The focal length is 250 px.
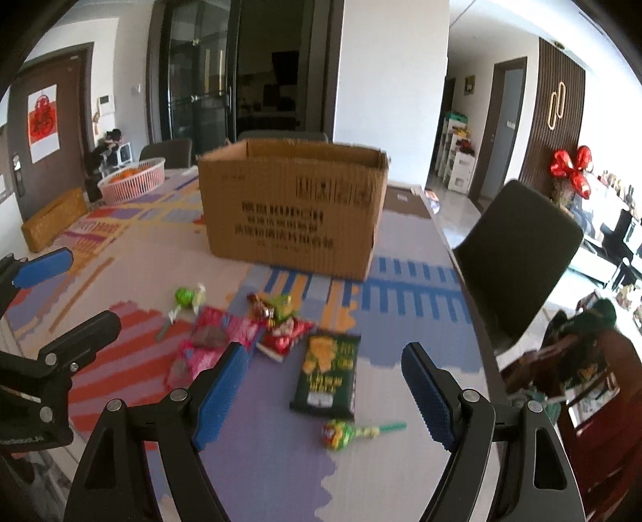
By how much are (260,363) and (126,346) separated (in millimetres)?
172

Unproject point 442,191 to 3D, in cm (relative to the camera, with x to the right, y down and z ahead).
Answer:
(165.8, -119.0, 305.2)

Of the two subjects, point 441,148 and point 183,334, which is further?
point 441,148

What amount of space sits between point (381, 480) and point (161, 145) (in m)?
1.252

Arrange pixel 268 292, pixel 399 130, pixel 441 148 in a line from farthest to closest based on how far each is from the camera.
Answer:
1. pixel 441 148
2. pixel 399 130
3. pixel 268 292

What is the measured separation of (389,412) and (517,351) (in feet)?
4.708

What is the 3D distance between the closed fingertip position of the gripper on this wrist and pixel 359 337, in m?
0.119

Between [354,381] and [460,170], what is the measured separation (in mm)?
3689

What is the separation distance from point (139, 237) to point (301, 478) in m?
0.489

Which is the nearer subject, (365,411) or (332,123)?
(365,411)

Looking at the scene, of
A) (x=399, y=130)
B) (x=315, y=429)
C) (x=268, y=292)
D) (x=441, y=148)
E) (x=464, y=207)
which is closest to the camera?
(x=315, y=429)

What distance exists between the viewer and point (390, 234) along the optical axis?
43.7 centimetres

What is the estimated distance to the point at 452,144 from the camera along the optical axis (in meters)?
2.994

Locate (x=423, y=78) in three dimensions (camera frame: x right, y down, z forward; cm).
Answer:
(55.0, -109.8, 96.1)

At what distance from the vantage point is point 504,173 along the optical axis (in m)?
1.966

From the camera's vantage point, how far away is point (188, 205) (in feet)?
1.639

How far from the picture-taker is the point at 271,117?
294.2 centimetres

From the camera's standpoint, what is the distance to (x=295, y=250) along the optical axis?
1.022 ft

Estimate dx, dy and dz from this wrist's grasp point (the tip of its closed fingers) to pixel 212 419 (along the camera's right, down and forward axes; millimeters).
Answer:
(-40, 13, -61)

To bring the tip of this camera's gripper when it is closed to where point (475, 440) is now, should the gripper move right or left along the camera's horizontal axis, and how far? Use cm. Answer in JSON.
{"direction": "right", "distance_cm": 4.1}

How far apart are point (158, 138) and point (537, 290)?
252.3 centimetres

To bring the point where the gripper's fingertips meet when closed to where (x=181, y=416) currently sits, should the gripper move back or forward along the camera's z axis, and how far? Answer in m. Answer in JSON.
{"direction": "back", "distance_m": 0.071}

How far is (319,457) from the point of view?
0.161 meters

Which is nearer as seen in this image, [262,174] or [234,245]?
[262,174]

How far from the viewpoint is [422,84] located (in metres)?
0.986

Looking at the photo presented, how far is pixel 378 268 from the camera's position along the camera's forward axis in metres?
0.357

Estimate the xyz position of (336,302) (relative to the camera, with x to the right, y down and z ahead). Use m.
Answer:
(0.014, 0.032, 0.298)
